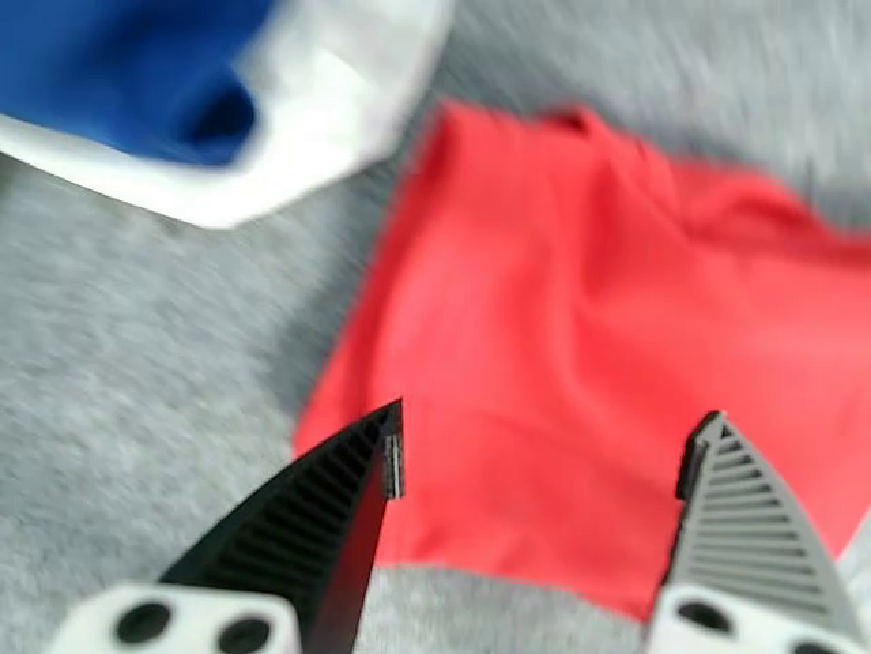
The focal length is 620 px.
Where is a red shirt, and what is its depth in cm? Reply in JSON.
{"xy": [579, 289], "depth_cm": 17.8}
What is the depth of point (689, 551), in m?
0.084
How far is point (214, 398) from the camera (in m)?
0.202
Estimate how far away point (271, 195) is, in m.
0.168
